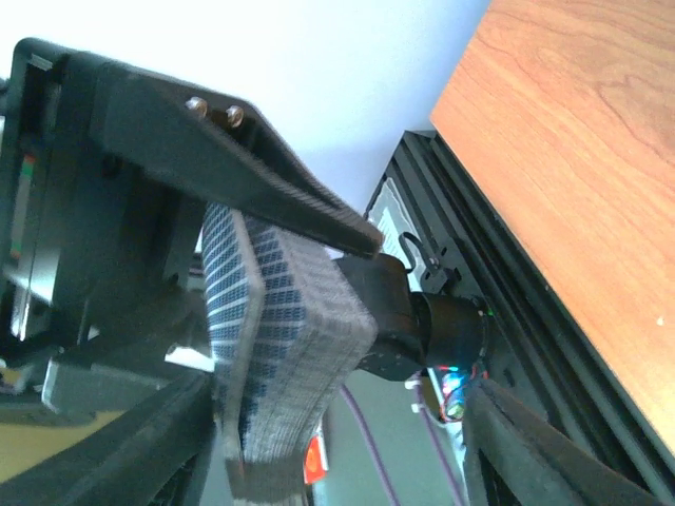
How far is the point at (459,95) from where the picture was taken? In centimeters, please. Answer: 44.5 centimeters
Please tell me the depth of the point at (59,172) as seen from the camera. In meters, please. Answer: 0.105 meters
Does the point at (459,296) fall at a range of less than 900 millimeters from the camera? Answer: Yes
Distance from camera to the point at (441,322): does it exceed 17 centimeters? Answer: Yes
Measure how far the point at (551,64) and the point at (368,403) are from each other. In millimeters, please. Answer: 418 millimeters
